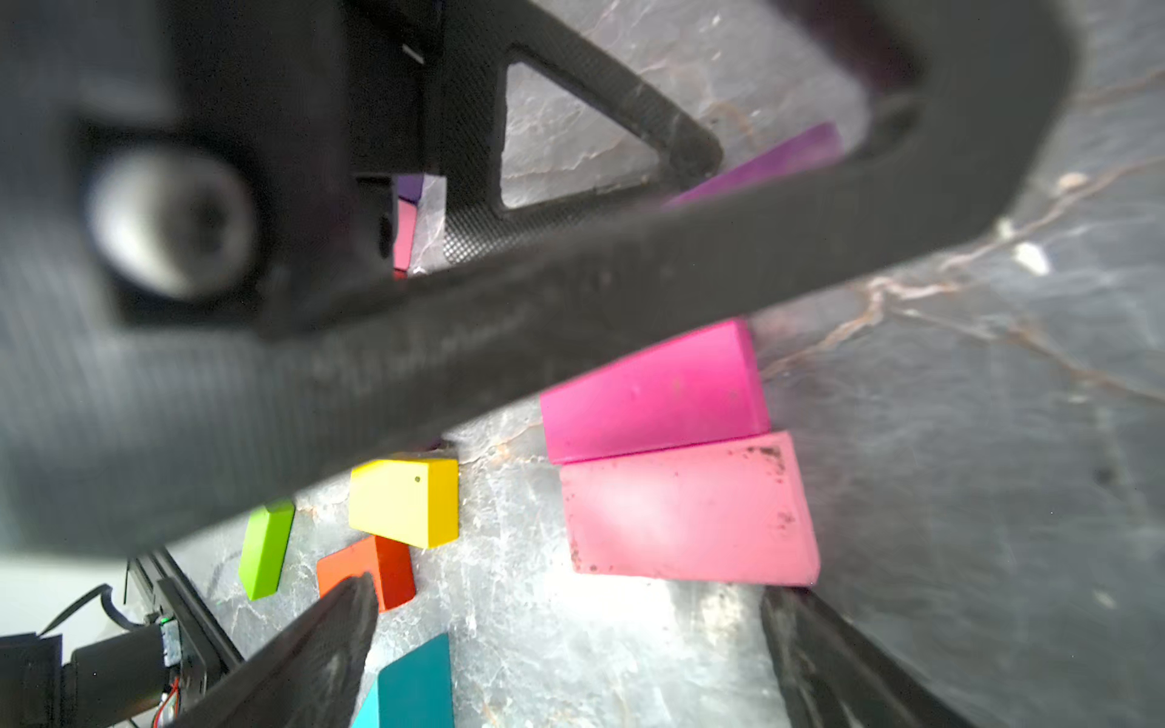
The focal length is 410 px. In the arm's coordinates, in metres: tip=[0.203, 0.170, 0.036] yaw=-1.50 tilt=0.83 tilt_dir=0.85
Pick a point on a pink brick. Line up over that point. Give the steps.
Pink brick: pixel (687, 504)
Where the gripper would land: (608, 573)
Error right in the picture ≈ 0.023 m
Error up in the picture ≈ 0.020 m
Picture right, in the arm's axes = (cos(yaw), sin(yaw)) = (cos(-1.50), sin(-1.50)) = (0.071, -0.997)
Picture up, in the arm's axes = (-sin(yaw), cos(yaw)) = (0.997, 0.071)
Move = error right × picture right + error up × picture up = 0.023 × (0.071, -0.997) + 0.020 × (0.997, 0.071) = (0.022, -0.022) m
New position = tip + move = (0.203, 0.170) + (0.022, -0.022) = (0.225, 0.148) m
Distance to move = √(0.022² + (-0.022)²) = 0.031 m
Lined up before the move (within 0.02 m)? 0.031 ≥ 0.02, so no
